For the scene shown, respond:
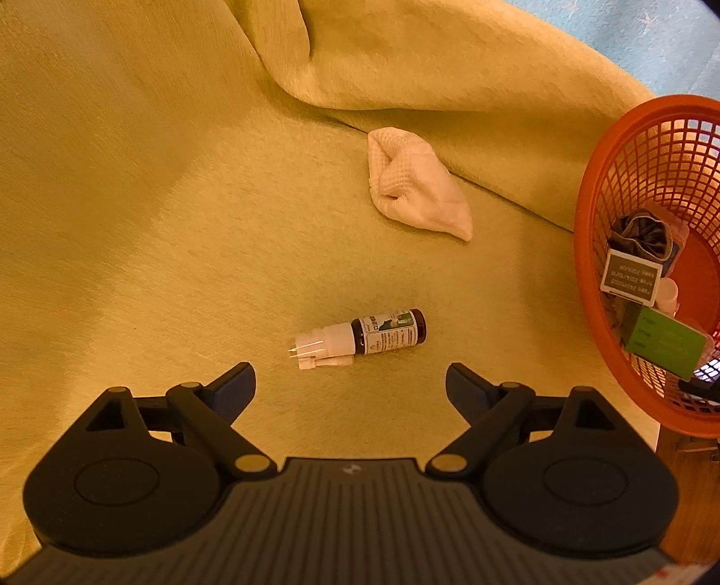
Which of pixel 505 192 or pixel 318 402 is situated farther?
pixel 505 192

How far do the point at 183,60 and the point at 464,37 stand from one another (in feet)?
0.68

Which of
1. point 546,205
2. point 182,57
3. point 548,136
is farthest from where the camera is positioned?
point 546,205

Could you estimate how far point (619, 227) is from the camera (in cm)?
19.1

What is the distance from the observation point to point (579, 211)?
0.15m

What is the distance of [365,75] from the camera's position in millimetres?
237

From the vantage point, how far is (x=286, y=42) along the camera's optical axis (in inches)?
8.92

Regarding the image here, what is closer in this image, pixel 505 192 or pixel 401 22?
pixel 401 22

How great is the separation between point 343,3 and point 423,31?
0.227 feet

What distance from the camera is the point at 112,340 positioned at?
20.2 centimetres

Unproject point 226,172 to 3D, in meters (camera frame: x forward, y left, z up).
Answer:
(0.261, 0.112, 0.103)

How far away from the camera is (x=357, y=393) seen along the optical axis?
0.21 meters

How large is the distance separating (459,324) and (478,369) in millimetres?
36

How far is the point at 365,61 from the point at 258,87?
106mm

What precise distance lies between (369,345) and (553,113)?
0.22 m

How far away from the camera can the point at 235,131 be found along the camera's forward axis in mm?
272

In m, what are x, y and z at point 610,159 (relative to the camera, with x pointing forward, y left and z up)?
(0.147, -0.152, 0.080)

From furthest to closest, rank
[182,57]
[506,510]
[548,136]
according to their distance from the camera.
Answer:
[548,136], [182,57], [506,510]

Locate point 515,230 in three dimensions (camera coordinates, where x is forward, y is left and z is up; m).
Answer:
(0.271, -0.140, 0.055)

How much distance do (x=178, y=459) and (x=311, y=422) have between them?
0.15 metres

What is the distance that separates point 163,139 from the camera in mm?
218

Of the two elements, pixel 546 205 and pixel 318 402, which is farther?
pixel 546 205

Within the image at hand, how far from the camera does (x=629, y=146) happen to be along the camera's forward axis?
0.470 ft
